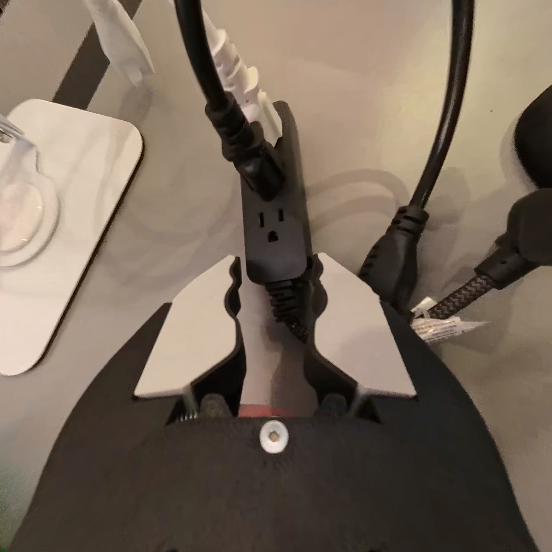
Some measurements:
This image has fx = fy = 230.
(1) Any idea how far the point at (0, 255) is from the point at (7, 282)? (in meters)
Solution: about 0.023 metres
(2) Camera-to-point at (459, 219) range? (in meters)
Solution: about 0.147 metres
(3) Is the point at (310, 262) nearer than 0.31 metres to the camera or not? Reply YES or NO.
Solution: YES
